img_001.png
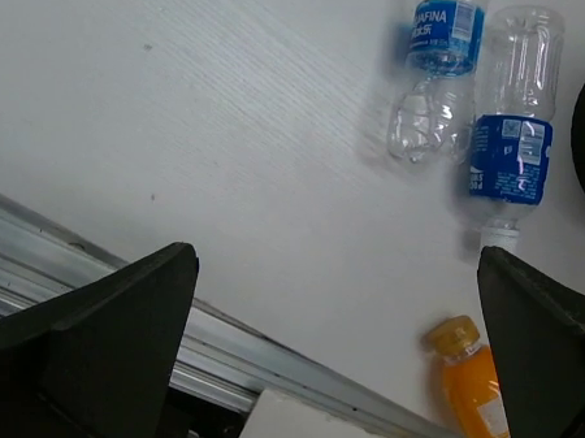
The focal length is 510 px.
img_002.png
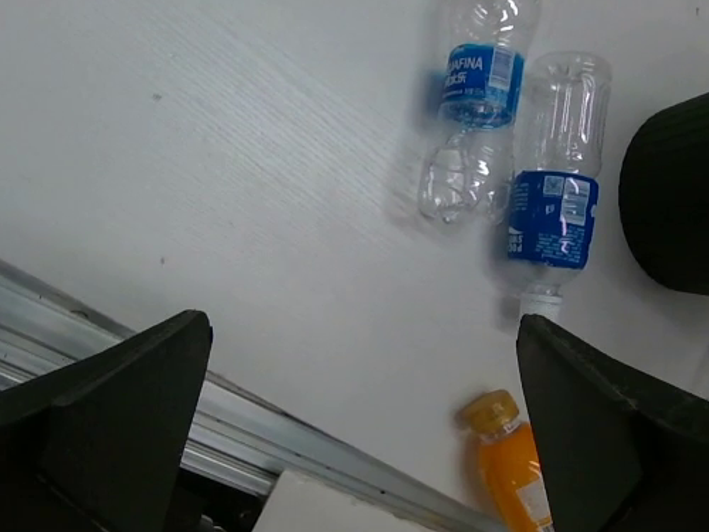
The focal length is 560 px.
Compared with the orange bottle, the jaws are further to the left in the image.
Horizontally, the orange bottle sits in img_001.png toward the right.
